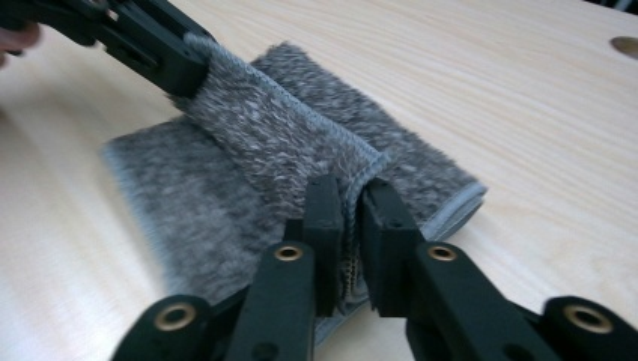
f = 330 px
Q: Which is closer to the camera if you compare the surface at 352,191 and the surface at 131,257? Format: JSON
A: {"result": "surface at 352,191"}
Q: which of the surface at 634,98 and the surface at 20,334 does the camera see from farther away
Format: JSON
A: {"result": "surface at 634,98"}
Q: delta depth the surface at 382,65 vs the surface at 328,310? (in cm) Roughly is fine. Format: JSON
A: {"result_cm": 18}
